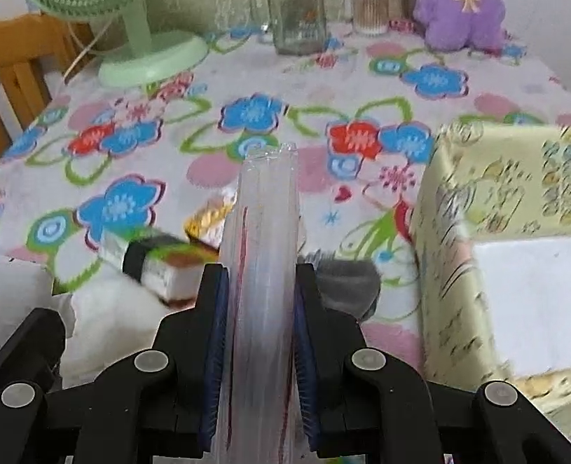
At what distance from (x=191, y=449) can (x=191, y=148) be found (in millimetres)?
377

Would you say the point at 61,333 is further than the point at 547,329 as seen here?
No

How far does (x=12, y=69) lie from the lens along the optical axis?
683 mm

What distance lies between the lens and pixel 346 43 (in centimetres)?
57.1

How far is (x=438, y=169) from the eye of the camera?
0.686 feet

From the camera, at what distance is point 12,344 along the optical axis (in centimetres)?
10.7

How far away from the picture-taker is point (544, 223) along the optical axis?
0.840 feet

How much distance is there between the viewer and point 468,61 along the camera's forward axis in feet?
1.64

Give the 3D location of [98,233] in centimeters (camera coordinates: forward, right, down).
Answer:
(34.4, -15.8, 0.5)

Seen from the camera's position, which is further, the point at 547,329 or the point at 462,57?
the point at 462,57

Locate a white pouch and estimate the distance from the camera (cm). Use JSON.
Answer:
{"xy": [113, 319], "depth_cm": 23.9}

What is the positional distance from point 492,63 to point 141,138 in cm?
45.4

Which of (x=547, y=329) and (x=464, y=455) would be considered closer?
(x=464, y=455)

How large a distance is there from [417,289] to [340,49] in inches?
15.84

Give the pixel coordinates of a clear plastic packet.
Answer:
(263, 207)

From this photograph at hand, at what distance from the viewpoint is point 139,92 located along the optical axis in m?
0.53

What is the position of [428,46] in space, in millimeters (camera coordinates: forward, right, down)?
(541, 205, -252)

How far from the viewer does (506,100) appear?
1.399ft

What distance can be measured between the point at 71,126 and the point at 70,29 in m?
0.27
